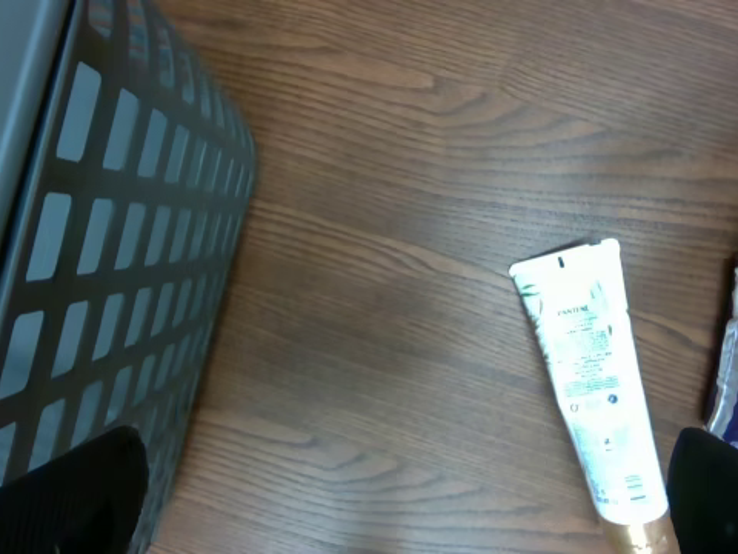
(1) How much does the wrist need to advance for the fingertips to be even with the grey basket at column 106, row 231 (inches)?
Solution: About 4 inches.
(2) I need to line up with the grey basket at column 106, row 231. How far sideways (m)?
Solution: 0.10 meters left, approximately.
